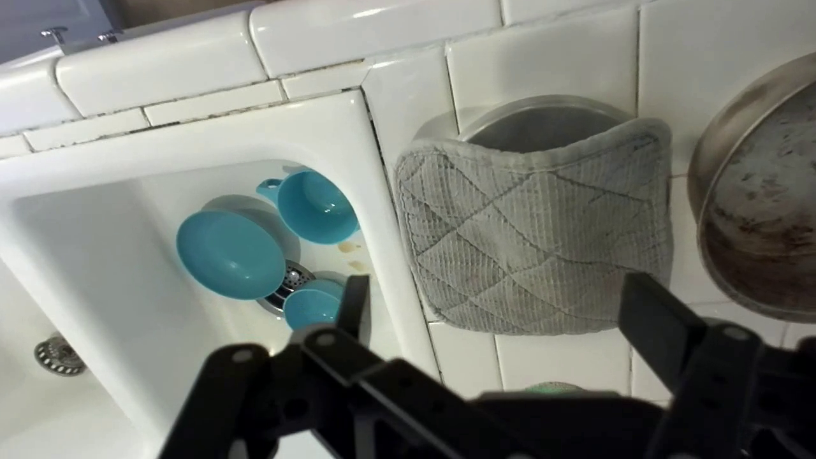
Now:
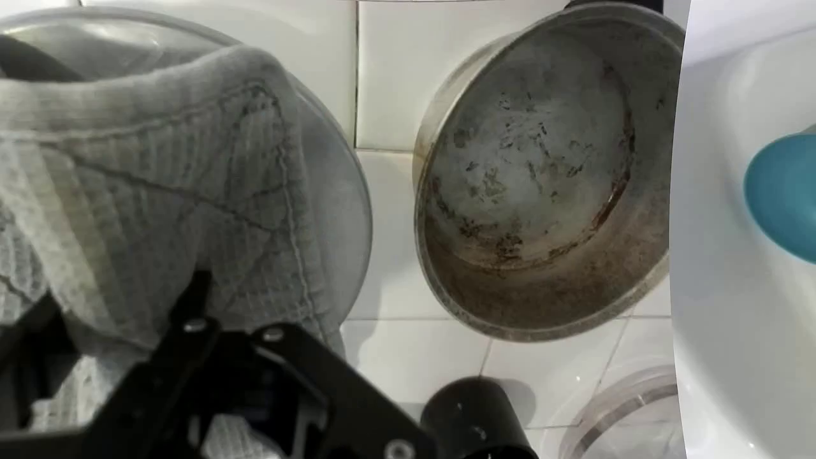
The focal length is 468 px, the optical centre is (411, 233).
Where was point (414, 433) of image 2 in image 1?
on the gripper
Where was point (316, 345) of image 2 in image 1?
on the gripper
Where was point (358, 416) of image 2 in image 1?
on the gripper
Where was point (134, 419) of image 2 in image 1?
on the gripper
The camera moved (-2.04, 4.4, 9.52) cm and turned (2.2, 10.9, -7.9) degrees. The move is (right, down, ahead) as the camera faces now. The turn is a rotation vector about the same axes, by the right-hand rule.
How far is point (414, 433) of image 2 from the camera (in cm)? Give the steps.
Match in image 1: it moves with the camera, so can't triangulate
Depth by eye ~ 8.8 cm
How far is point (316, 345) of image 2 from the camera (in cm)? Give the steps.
Match in image 1: it moves with the camera, so can't triangulate
Depth by eye ~ 11.0 cm
